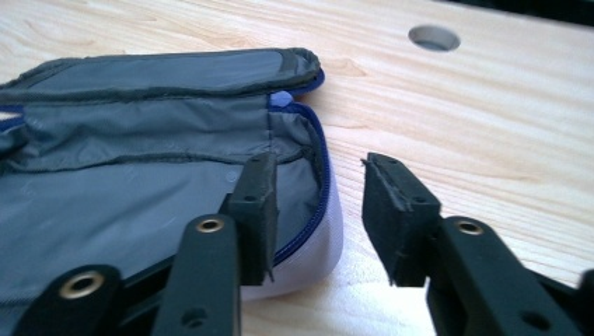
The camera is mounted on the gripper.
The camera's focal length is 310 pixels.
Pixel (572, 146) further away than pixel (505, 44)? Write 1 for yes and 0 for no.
0
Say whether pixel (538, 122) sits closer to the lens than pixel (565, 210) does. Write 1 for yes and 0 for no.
0
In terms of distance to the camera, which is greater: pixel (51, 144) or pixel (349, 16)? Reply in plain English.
Comparing pixel (349, 16) and pixel (51, 144), the more distant object is pixel (349, 16).
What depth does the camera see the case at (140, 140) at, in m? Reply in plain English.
From the lens, the case at (140, 140) is about 0.203m away.
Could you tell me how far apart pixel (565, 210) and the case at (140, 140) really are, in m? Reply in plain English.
A string stretched from pixel (565, 210) to the case at (140, 140) would measure 0.270m.
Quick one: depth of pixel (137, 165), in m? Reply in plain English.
The range from the camera to pixel (137, 165) is 0.197m.
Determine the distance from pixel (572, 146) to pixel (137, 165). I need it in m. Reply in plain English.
Going straight from pixel (572, 146) to pixel (137, 165) covers 0.298m.
